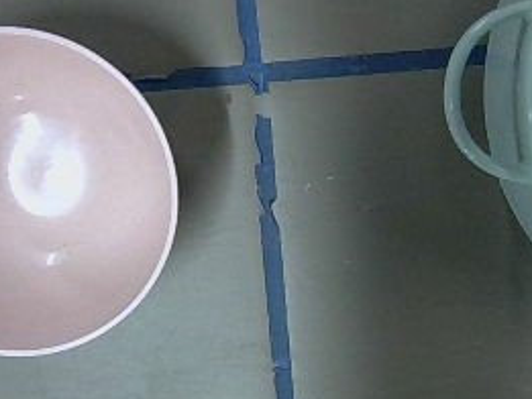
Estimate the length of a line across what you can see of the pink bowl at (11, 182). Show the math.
Actual size: about 14.7 cm
Edge pixels: (10, 29), (10, 355)
Apparent size = 355 - 29 = 326 px
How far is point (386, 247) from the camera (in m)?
0.496
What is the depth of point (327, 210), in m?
0.493
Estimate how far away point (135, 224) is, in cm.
46.7
